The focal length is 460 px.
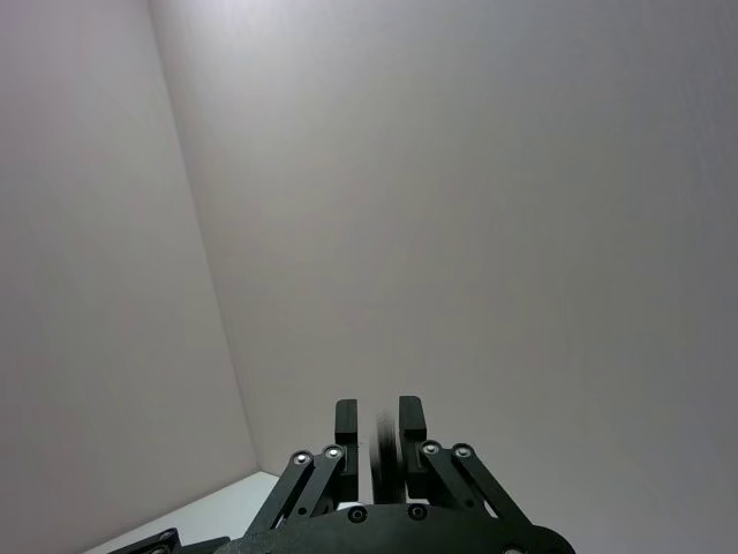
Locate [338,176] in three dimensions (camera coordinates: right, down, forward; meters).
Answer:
(-0.035, -0.127, 0.571)

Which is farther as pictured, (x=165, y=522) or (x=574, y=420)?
(x=165, y=522)

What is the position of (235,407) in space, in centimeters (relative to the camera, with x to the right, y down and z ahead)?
(-26.1, 26.1, 90.5)

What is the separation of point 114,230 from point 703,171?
2.677ft

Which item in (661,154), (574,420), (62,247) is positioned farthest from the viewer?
(62,247)

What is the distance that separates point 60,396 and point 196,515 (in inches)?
11.63

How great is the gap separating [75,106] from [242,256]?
0.367 metres

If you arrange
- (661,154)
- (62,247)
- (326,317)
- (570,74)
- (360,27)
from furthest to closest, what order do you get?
(62,247) > (326,317) > (360,27) > (570,74) > (661,154)

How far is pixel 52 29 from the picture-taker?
2.425 feet

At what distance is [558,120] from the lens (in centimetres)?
34.9

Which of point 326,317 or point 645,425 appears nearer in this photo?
point 645,425

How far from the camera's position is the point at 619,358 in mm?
345

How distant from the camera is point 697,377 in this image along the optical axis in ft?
1.006

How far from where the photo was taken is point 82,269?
29.10 inches

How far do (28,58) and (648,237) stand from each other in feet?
2.930

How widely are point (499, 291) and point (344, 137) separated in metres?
0.269

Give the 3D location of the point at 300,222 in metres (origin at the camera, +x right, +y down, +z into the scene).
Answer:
(-0.095, -0.080, 0.657)

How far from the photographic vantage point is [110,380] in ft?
2.471

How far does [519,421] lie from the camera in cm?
42.8

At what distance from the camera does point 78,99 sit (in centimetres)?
75.5

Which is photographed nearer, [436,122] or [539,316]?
[539,316]

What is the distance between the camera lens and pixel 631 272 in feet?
1.075

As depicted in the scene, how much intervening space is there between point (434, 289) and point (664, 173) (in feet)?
0.780
